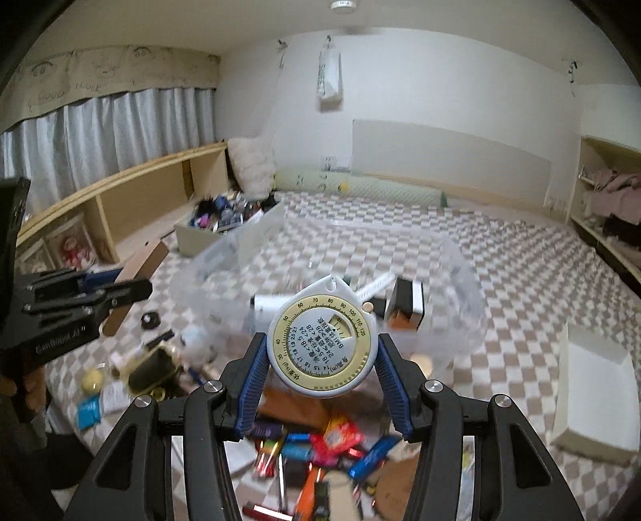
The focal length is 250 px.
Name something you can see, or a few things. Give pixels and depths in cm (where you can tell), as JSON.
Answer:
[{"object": "white box lid", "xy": [593, 393]}, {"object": "round white tape measure", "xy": [323, 349], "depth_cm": 10.5}]

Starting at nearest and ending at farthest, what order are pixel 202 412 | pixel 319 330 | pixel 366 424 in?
1. pixel 202 412
2. pixel 319 330
3. pixel 366 424

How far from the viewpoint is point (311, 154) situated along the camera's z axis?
1243 mm

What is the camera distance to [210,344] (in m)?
0.407

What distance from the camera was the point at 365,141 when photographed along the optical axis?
1.127m

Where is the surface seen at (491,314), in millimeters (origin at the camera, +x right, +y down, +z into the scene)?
(395, 91, 478)

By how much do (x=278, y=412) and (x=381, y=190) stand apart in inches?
42.22

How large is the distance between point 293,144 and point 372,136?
44.0 cm

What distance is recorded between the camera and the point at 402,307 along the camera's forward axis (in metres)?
0.352

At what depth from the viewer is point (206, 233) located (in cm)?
63.0

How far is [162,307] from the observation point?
20.00 inches

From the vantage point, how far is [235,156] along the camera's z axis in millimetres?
1024

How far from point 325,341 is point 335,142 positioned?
129.6 cm

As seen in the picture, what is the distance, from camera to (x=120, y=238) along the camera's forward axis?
0.776 m

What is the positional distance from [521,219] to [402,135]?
2.431ft

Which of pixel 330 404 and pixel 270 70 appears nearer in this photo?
pixel 330 404

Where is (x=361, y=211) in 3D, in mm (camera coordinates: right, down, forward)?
(165, -272, 1022)

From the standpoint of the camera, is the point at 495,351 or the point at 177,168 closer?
the point at 495,351
